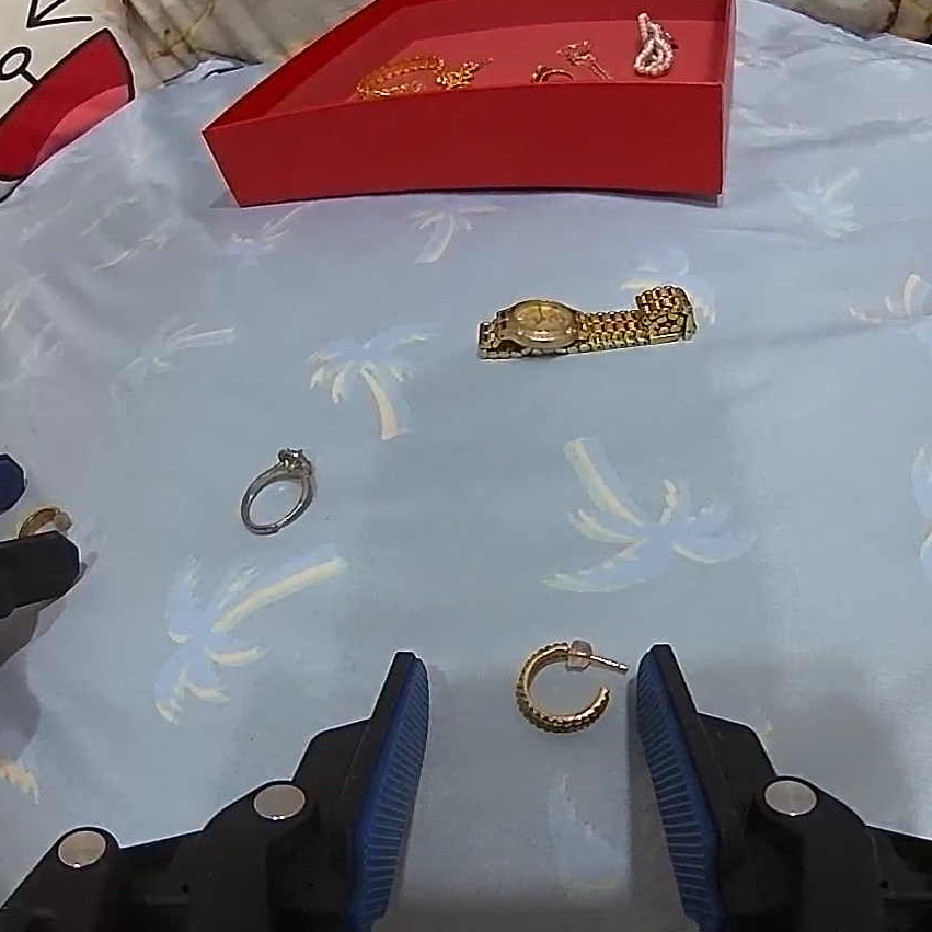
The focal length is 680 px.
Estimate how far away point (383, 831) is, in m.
0.082
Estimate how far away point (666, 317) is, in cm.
19.3
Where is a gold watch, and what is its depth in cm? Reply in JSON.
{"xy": [583, 325], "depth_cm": 19.8}
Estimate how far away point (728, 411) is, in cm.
17.4
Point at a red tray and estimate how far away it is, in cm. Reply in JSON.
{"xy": [486, 147], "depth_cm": 24.9}
